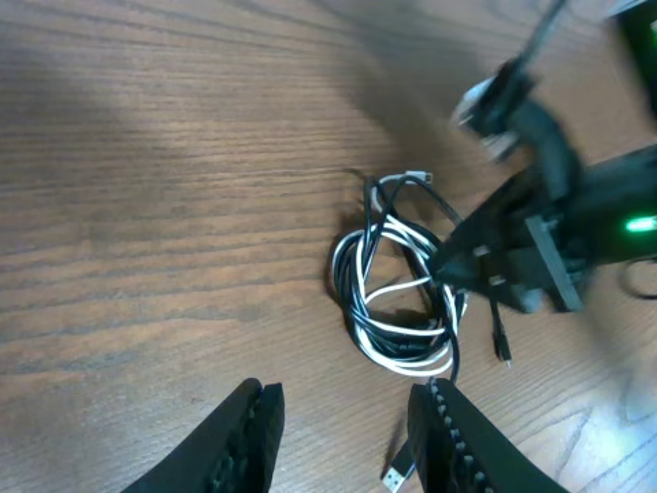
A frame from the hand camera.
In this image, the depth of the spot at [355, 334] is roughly 313 mm.
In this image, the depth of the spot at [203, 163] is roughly 292 mm.
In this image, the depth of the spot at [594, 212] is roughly 225 mm.
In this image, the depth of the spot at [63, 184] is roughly 251 mm.
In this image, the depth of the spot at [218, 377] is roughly 266 mm.
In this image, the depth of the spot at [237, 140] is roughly 308 mm.
